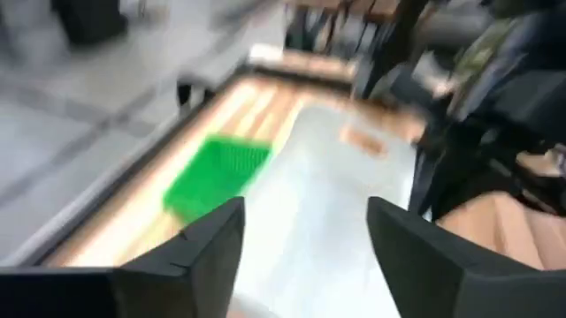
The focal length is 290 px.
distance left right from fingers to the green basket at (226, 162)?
0.109 metres to the left
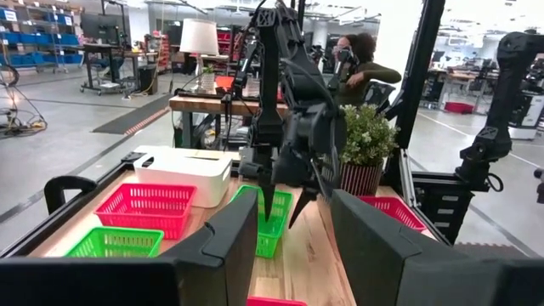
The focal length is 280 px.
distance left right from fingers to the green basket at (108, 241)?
0.269 metres to the left
